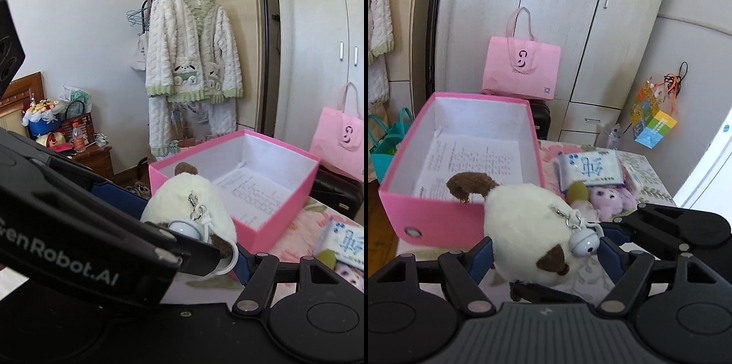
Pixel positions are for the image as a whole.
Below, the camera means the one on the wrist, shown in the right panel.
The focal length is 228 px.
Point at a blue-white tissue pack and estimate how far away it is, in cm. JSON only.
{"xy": [591, 167], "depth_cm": 43.3}
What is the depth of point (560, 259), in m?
0.133
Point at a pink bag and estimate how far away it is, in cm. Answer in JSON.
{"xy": [522, 72], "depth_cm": 87.0}
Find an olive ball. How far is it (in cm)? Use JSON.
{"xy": [577, 192], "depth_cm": 40.0}
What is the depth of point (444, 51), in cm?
81.6
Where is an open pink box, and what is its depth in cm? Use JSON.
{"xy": [433, 219], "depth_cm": 24.7}
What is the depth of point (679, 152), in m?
0.816
